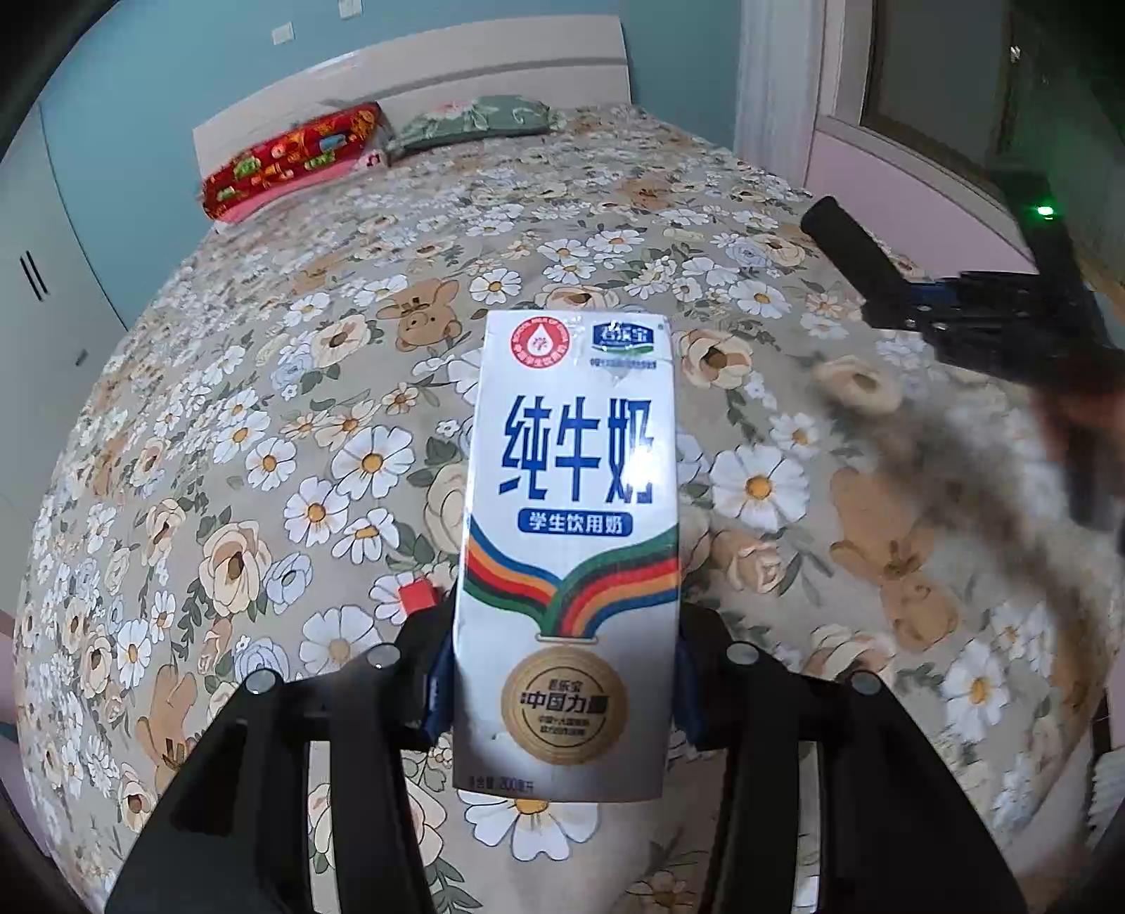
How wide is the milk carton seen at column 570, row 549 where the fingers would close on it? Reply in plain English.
For the milk carton seen at column 570, row 549, the width is 4.6 cm.
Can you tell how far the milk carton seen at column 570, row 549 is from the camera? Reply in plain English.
The estimated depth of the milk carton seen at column 570, row 549 from the camera is 9.0 cm.
